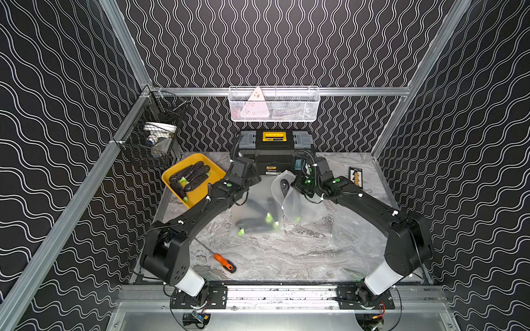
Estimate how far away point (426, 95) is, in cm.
87.7
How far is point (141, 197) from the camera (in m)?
0.905
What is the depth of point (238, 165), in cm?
65.0
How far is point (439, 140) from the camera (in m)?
1.158
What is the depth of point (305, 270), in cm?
82.7
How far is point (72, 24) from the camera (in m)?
0.577
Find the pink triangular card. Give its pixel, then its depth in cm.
(256, 106), 88.3 cm
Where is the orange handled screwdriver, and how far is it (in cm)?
(227, 264), 81.0 cm
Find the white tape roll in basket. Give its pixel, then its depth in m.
(155, 130), 0.805 m
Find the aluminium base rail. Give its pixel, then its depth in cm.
(132, 298), 77.3 cm
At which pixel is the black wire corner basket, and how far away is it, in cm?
(150, 134), 88.5 cm
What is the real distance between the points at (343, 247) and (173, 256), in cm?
70.4
